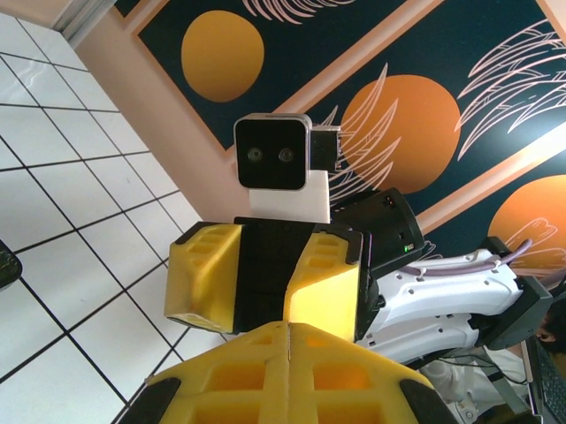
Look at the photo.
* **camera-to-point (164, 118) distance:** 767 mm
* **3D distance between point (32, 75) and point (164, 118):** 257 mm
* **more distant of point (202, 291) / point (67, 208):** point (67, 208)
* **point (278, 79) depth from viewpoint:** 712 mm
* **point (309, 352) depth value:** 74 mm
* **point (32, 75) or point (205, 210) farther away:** point (205, 210)
